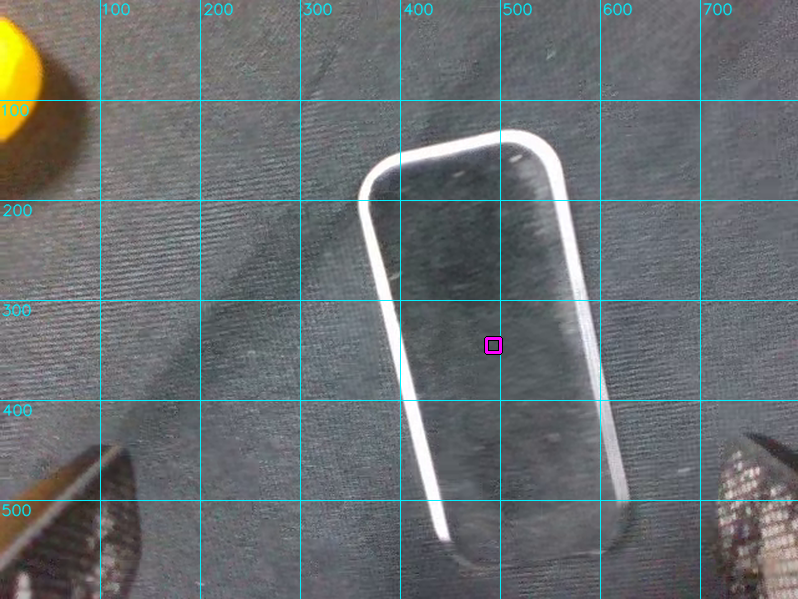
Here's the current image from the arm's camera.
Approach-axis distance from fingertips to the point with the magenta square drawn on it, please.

around 11.1cm

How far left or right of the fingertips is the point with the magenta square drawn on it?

right 2.6cm

